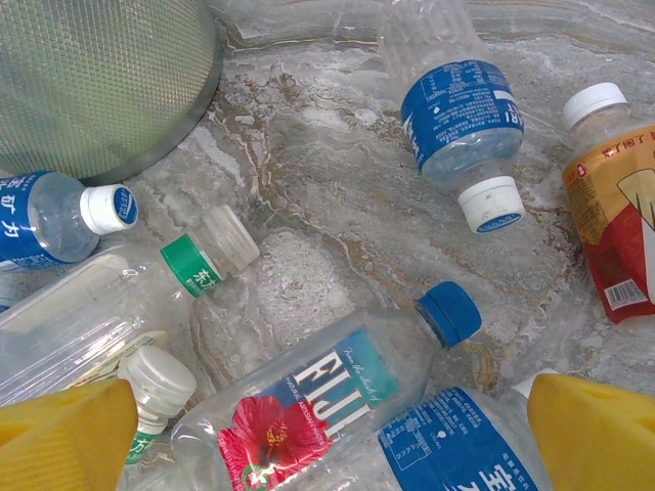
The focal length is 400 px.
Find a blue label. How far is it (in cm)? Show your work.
Position in the image: (461, 99)
Opposite edges: (403, 128), (509, 88)
Span in pixels = √((509 - 403)² + (128 - 88)²) = 113 px
Actual span ≈ 6.1 cm
Distance from the camera = focal length × actual span / span in pixels = 400 × 6.1 / 113 = 21.6 cm
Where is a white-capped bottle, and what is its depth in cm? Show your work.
Position in the image: (55, 219)
Opposite edges: (69, 176), (69, 263)
Span in pixels = 263 - 176 = 87 px
Actual span ≈ 5.7 cm
Distance from the camera = focal length × actual span / span in pixels = 400 × 5.7 / 87 = 26.2 cm
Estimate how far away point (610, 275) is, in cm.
20.4
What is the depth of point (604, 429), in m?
0.069
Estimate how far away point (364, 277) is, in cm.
25.3
